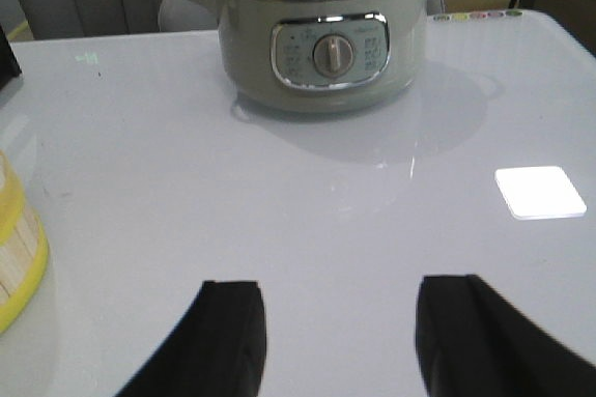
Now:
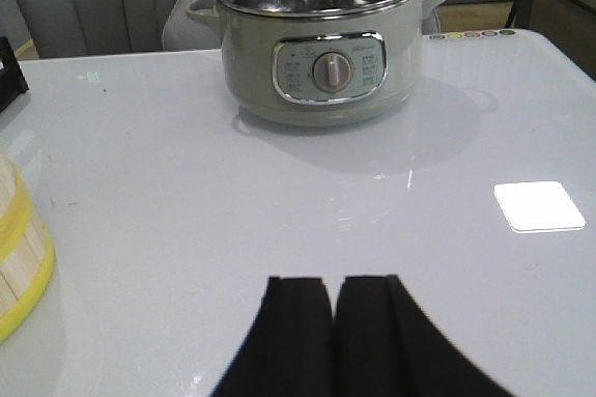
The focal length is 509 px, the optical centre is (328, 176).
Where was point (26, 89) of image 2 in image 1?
[18, 73]
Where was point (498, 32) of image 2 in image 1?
[504, 13]
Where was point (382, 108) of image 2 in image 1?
[385, 93]
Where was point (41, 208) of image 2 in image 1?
[35, 198]
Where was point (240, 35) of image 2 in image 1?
[238, 16]
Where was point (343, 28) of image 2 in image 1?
[345, 9]
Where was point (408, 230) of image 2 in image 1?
[412, 221]
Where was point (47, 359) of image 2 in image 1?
[40, 356]
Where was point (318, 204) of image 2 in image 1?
[319, 194]
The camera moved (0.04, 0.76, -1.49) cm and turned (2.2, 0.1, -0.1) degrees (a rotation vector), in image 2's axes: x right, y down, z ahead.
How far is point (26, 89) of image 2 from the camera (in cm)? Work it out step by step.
Same point in image 1: (18, 73)
Lens distortion: small
Without the rotation = (18, 73) rotated by (-2.2, -0.1, 0.1) degrees = (19, 93)
Parallax in x = 19 - 26 = -7 px, too small to triangulate
Depth by eye: about 71.7 cm
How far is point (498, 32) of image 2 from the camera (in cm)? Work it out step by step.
Same point in image 1: (504, 13)
Lens distortion: small
Without the rotation = (504, 13) rotated by (-2.2, -0.1, 0.1) degrees = (501, 35)
Parallax in x = 501 - 498 = 3 px, too small to triangulate
Depth by eye: about 82.8 cm
